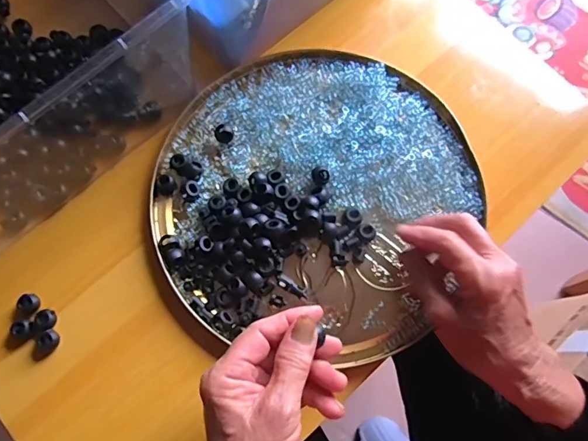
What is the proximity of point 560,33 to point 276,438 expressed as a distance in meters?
1.174

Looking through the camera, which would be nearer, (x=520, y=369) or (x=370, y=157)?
(x=520, y=369)

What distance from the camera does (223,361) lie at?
28.3 cm

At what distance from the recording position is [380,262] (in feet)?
1.320

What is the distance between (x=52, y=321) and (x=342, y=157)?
11.53 inches

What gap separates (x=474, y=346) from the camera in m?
0.317

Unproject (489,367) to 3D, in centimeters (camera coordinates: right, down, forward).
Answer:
(13.7, 10.4, 31.6)

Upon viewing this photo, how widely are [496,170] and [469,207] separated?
0.187ft

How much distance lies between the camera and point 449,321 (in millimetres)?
326

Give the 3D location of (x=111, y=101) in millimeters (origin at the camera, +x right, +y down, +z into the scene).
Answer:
(-175, -114, 428)

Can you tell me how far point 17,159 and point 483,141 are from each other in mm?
443

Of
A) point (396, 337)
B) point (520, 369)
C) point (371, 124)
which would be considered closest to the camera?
point (520, 369)

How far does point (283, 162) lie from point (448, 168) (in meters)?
0.153

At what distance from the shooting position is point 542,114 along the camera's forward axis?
452 millimetres

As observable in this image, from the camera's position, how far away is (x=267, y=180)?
0.405m

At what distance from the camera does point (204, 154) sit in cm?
42.5

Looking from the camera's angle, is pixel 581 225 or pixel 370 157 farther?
pixel 581 225

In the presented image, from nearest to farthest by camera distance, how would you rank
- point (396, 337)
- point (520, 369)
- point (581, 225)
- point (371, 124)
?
point (520, 369)
point (396, 337)
point (371, 124)
point (581, 225)

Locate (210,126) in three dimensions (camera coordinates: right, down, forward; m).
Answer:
(-0.081, -0.090, 0.433)

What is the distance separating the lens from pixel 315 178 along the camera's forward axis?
407 mm

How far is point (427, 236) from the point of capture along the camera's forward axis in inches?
13.47

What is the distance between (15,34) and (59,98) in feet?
0.792

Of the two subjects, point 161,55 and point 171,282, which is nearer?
point 171,282
